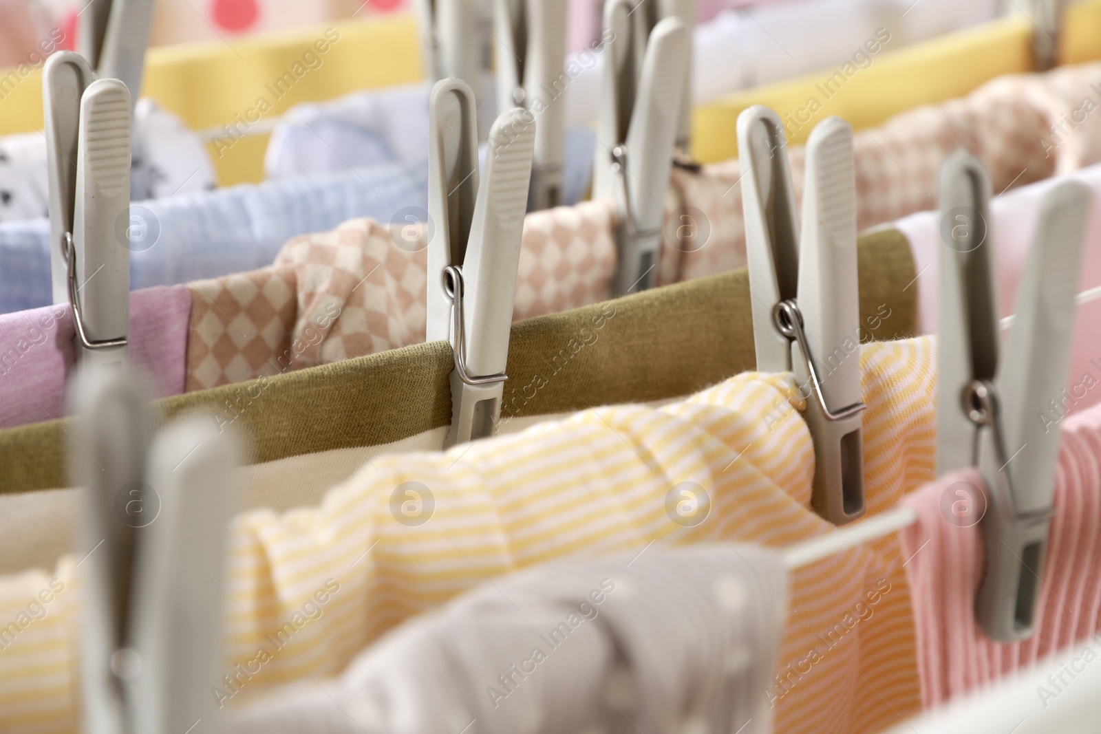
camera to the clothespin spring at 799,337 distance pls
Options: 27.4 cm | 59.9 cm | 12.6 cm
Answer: 27.4 cm
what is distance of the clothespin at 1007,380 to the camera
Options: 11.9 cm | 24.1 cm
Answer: 24.1 cm
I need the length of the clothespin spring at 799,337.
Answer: 2.3 cm.
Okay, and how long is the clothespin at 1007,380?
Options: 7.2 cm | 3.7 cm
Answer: 7.2 cm
